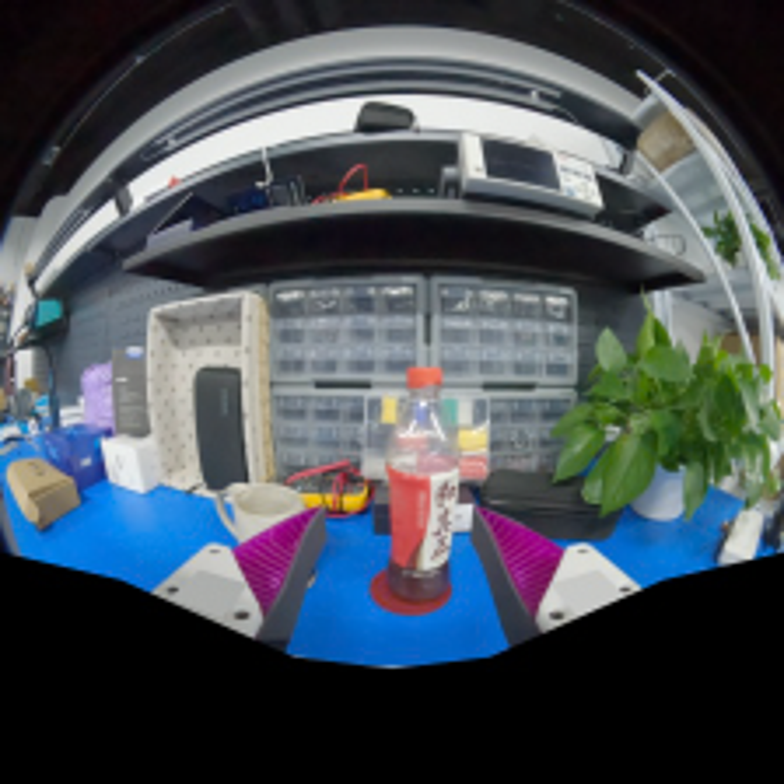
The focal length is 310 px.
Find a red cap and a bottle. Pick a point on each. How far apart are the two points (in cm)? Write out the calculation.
Red cap: pixel (425, 372), depth ~ 22.9 cm
Bottle: pixel (421, 474), depth ~ 22.0 cm
Difference across the image ~ 7.5 cm
Depth difference = 22.9 - 22.0 = 0.9 cm
Distance = sqrt(difference across the image**2 + depth difference**2) = sqrt(7.5**2 + 0.9**2) = 7.6 cm
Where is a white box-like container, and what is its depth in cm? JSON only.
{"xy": [141, 456], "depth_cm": 41.4}
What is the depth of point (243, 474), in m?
0.450
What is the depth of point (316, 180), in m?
0.551
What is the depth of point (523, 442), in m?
0.520
